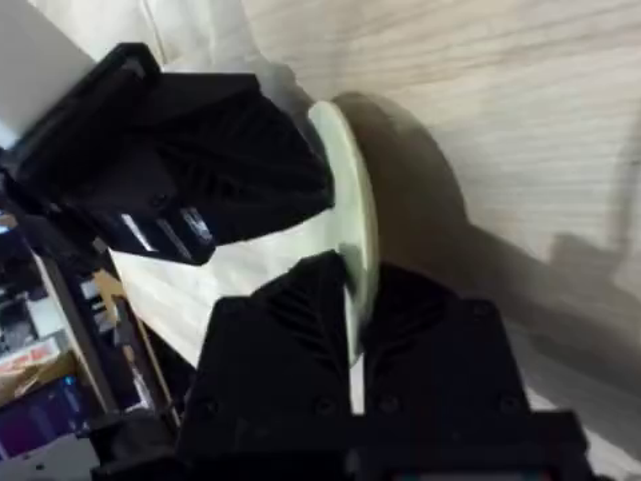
Give the depth of the surface at (12,262) relative to the camera. Roughly is fine. -> Looks like 3044mm.
Give the depth of the surface at (154,380) relative to the camera. Roughly is fine. -> Looks like 1568mm.
Give the depth of the surface at (253,247) relative to the camera. Roughly is fine. -> Looks like 355mm.
Give the depth of the surface at (614,265) relative to the camera. Roughly is fine. -> Looks like 137mm.
Give the depth of the surface at (200,221) relative to the camera. Roughly is fine. -> Looks like 195mm.
Give the depth of the surface at (219,203) relative to the camera. Roughly is fine. -> Looks like 193mm.
Please tell me the depth of the surface at (504,434) as seen from the camera. Roughly is fine. -> Close to 102mm.
